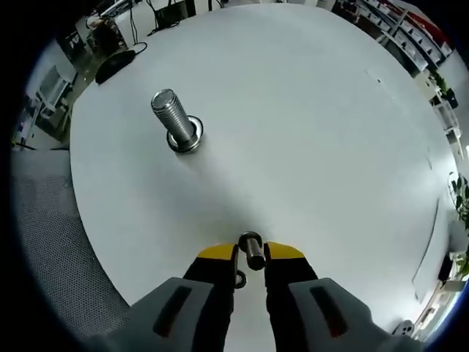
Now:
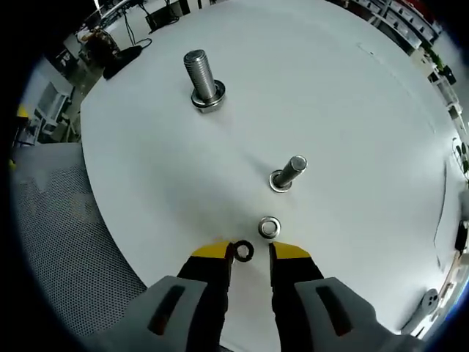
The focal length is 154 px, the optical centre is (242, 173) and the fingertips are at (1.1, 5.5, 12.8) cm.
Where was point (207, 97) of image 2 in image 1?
[184, 140]
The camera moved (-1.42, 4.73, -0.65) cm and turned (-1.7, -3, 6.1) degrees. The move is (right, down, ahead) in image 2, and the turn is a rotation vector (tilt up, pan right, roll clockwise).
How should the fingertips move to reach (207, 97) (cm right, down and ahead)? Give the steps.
In image 1: (184, 140)
Lens distortion: too large to triangulate
Depth by eye ≈ 13.8 cm
Right of the camera ≈ -3.5 cm
Down from the camera ≈ -7.7 cm
From the fingertips = (right, down, depth) − fingertips = (-3.5, -7.7, 13.8) − (1.1, 5.5, 12.8) = (-4.6, -13.2, 1.0) cm
Is that point where the fingertips would close? no
